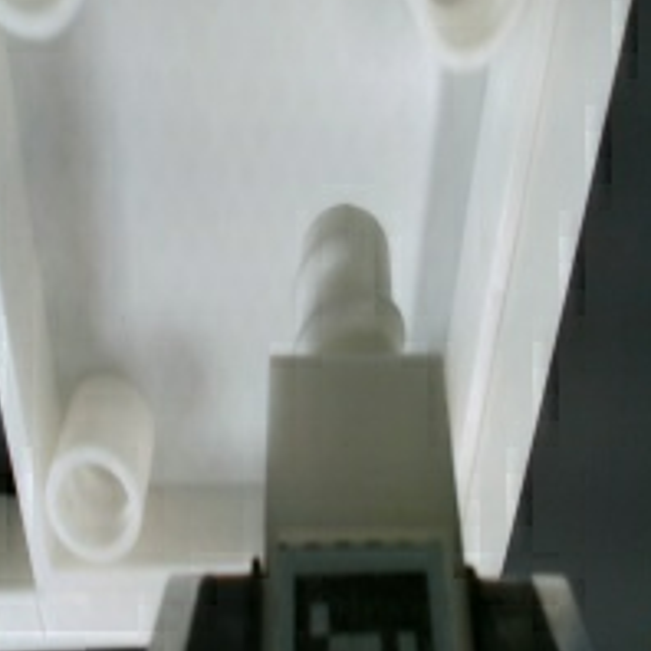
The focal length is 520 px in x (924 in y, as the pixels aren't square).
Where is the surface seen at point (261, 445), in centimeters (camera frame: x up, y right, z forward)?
(-2.8, -2.6, 21.3)

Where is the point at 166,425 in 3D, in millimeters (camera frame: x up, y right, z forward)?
(-22, -63, 205)

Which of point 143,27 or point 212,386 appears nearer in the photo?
point 143,27

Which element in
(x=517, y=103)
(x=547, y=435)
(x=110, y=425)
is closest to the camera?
(x=517, y=103)

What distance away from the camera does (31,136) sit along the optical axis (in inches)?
6.47

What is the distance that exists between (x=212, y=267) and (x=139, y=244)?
0.081ft

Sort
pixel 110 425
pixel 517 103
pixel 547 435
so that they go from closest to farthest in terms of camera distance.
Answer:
1. pixel 517 103
2. pixel 110 425
3. pixel 547 435

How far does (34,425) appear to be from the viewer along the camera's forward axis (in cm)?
17.5

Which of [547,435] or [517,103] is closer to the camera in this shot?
[517,103]

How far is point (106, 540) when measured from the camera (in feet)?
0.609

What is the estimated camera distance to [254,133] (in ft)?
0.562

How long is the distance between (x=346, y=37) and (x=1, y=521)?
0.170 m

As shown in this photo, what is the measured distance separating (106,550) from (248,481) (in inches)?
2.21

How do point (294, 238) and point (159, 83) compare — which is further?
point (294, 238)

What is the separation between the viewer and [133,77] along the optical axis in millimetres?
162

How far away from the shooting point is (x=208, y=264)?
0.607ft

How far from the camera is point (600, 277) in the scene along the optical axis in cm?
20.6

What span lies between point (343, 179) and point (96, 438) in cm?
9.8

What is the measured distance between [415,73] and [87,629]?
0.557 ft

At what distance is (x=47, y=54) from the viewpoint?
157 millimetres

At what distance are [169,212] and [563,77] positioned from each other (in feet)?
0.413

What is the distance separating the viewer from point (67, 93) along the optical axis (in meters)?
0.161

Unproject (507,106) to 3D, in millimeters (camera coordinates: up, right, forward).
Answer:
(38, 56, 160)
